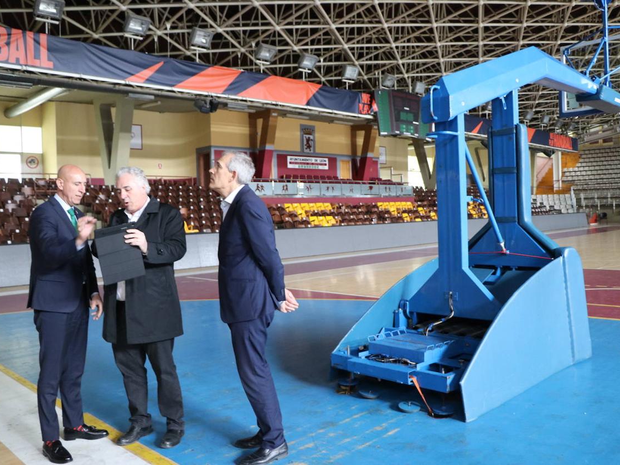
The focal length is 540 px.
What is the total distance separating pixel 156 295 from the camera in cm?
353

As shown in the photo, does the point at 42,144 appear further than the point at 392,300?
Yes

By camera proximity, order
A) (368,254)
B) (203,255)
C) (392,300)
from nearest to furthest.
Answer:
(392,300)
(203,255)
(368,254)

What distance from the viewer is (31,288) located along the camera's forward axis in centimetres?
348

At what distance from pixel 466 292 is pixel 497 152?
1.62 meters

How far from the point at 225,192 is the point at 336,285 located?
25.3ft

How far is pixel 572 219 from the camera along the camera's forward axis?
106 feet

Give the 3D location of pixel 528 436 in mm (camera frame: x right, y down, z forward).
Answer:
(1392, 1300, 3445)

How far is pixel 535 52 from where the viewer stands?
189 inches

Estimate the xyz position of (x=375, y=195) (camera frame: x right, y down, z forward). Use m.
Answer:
(3.10, -1.76, 25.61)

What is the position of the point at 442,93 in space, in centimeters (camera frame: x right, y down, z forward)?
(101, -106, 416)

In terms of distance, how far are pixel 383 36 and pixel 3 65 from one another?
15293mm

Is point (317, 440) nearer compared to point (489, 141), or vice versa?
point (317, 440)

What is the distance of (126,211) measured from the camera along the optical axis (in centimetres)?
367

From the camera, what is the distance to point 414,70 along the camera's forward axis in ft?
89.0

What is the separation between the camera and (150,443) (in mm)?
3604

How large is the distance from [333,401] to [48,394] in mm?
2034

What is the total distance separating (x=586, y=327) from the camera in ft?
16.6

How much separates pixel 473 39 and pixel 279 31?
957cm

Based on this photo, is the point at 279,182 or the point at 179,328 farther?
the point at 279,182

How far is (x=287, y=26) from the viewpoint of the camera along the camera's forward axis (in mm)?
20089

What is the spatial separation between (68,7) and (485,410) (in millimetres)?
17519

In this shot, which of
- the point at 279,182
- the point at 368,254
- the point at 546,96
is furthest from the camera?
the point at 546,96
